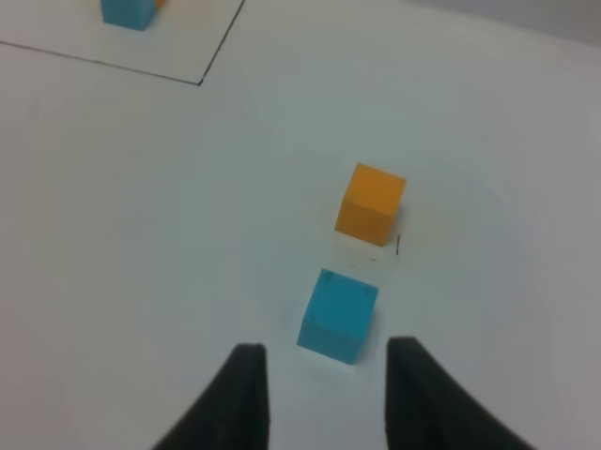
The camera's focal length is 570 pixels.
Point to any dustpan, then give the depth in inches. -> not visible
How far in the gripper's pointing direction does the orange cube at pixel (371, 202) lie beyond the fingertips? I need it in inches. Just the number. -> 11.5
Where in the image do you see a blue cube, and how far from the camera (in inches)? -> (338, 314), 14.2 inches
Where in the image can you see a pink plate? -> not found
